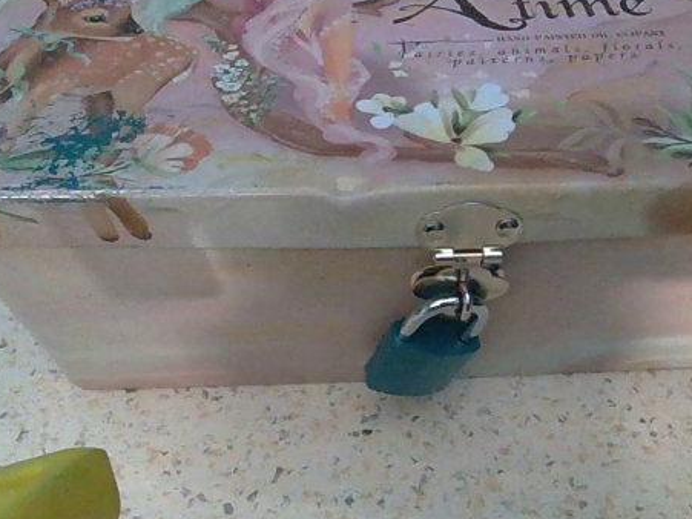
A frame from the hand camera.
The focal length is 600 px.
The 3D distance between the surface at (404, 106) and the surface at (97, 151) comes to 68 millimeters.
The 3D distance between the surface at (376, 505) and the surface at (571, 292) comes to 78 millimeters.
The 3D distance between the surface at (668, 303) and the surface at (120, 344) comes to 150 millimeters.
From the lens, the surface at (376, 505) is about 165 millimeters away.
